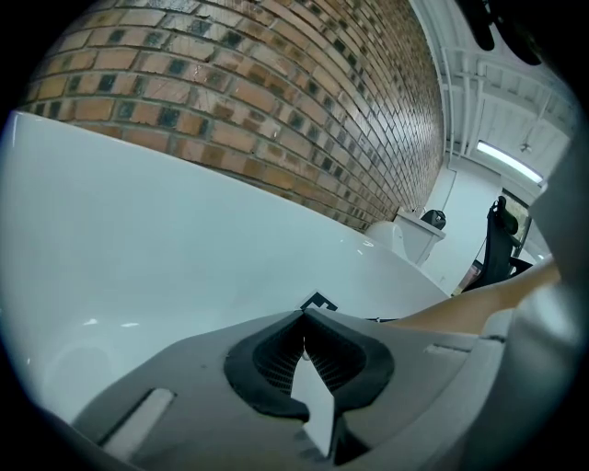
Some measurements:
the point at 191,286 or the point at 209,121 nearer to camera
Answer in a sentence.
The closer one is the point at 209,121.
how far away is the point at 363,122 from the camera in this shot
In mm, please. Answer in a sentence.
Its depth is about 444 mm.
The point at 329,145 and the point at 220,198: which of them is farther from the lens? Answer in a sentence.
The point at 329,145 is farther.
How far is the point at 182,178 from the point at 220,198 (mm)? Tell me briefly.
Close to 90 mm.
